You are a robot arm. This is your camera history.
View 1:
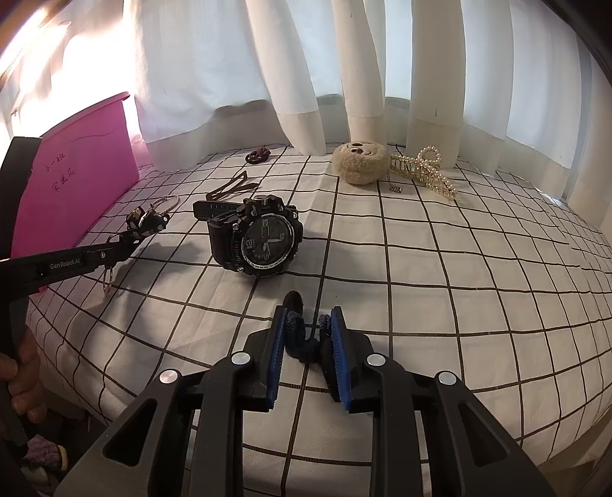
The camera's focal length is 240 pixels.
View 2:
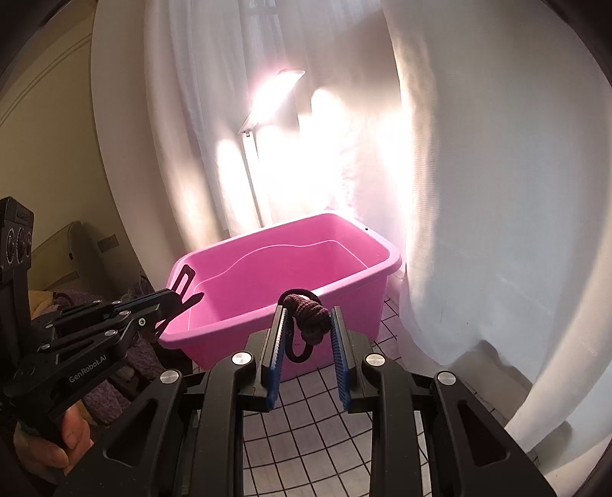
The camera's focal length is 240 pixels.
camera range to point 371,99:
30.1 centimeters
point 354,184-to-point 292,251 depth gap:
11.1 centimeters
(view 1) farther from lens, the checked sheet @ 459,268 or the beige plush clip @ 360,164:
the beige plush clip
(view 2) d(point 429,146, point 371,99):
19.9 centimeters
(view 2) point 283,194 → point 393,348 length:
48.6 centimeters
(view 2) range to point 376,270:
29.8 centimeters
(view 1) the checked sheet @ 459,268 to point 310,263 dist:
12.1 centimeters
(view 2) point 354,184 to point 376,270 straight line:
17.9 centimeters
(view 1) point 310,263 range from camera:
17.5 centimeters
